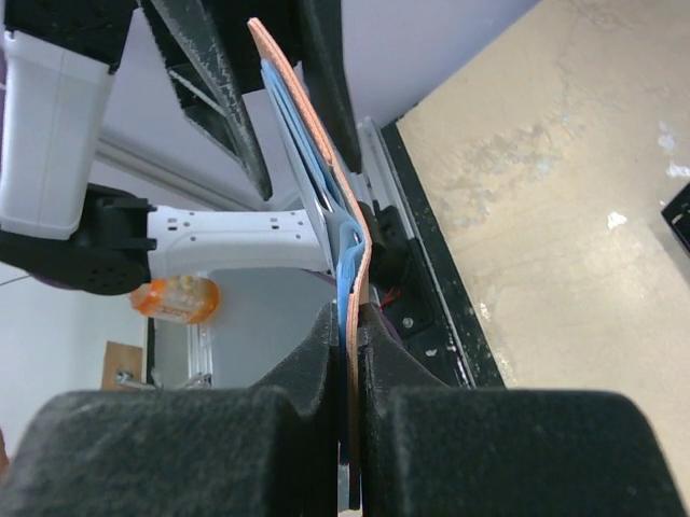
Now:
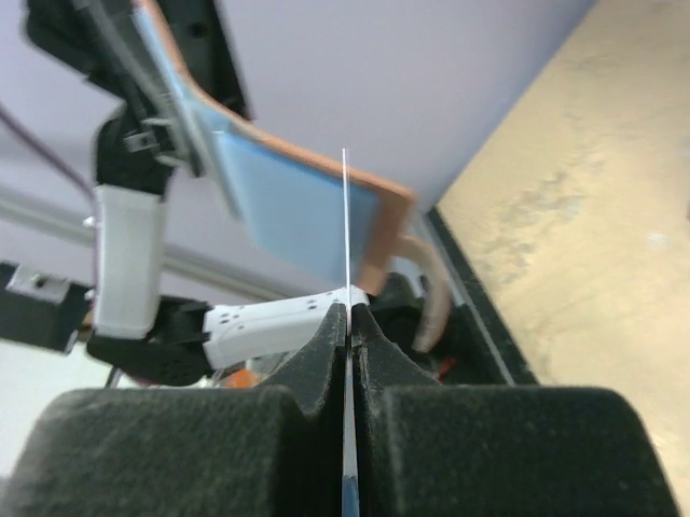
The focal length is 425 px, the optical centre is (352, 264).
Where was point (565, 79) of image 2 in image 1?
[562, 20]
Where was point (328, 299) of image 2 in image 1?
[291, 223]
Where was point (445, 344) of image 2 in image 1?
[394, 276]
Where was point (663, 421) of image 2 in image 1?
[586, 378]
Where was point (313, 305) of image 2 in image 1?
[275, 224]
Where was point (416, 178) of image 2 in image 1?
[379, 89]
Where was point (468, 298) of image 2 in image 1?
[417, 231]
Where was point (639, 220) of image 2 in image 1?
[606, 196]
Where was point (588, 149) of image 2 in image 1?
[571, 108]
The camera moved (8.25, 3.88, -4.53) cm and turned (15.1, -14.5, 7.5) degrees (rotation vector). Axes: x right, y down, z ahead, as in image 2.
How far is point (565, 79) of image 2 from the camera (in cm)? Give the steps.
In image 1: (562, 20)
Lens distortion: small
Corrected for the turn = (562, 20) rotated by (-15.1, 14.5, -7.5) degrees = (649, 95)
Parallax in x = 649 - 565 = 84 px
Pixels from centre = 649 - 352 = 297 px
Depth = (focal length * move right - pixels from centre * move ahead) / parallax = (425 * 8.25 - 297 * (-4.53)) / 84 = (3506.25 - (-1345.41)) / 84 = 4851.66 / 84 = 57.8 cm
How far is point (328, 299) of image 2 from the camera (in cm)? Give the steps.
In image 1: (291, 223)
Lens distortion: small
Corrected for the turn = (291, 223) rotated by (-15.1, 14.5, -7.5) degrees = (402, 337)
Parallax in x = 402 - 328 = 74 px
Pixels from centre = 402 - 352 = 50 px
Depth = (focal length * move right - pixels from centre * move ahead) / parallax = (425 * 8.25 - 50 * (-4.53)) / 74 = (3506.25 - (-226.5)) / 74 = 3732.75 / 74 = 50.4 cm
